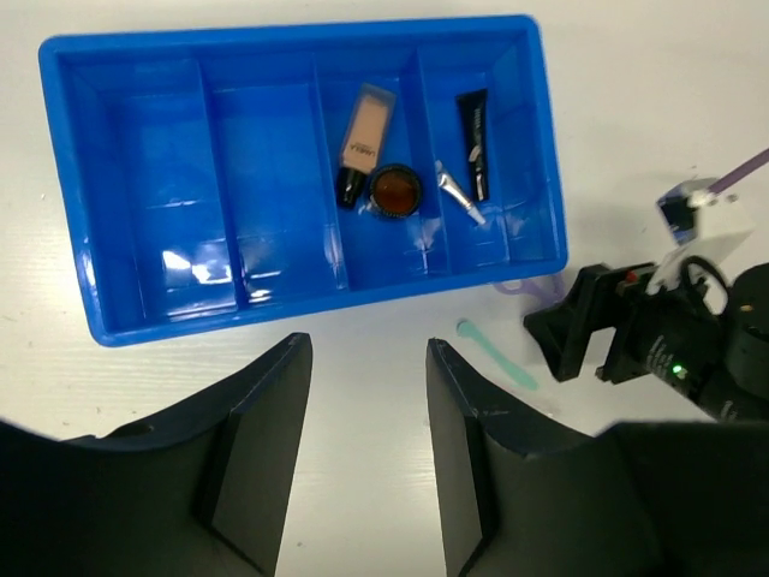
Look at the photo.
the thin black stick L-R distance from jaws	81 mm to the right
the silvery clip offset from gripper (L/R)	71 mm to the right
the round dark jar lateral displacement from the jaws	13 mm to the right
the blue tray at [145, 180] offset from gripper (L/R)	189 mm to the left
